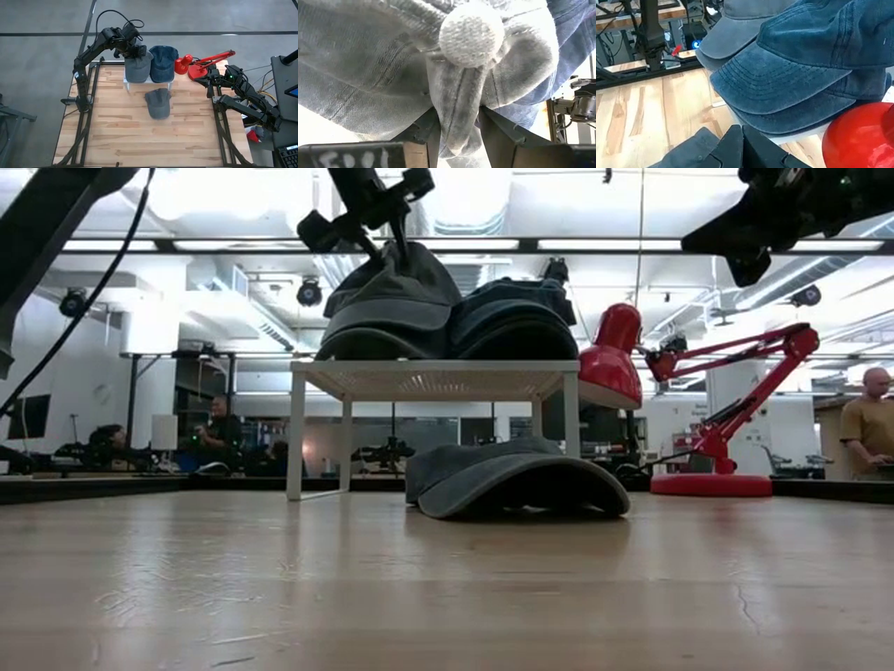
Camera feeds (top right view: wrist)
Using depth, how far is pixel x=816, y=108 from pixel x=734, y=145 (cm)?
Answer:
Roughly 19.9 centimeters.
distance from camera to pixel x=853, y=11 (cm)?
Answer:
Roughly 23.3 centimeters from the viewpoint.
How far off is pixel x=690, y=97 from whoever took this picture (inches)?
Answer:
Pixel x=690, y=97 sits about 25.4 inches away.
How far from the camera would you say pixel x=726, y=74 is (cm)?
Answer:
Maybe 27.0 centimeters.
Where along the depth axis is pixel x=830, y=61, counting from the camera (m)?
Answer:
It's about 0.250 meters away.
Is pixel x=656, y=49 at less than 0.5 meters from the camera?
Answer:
no
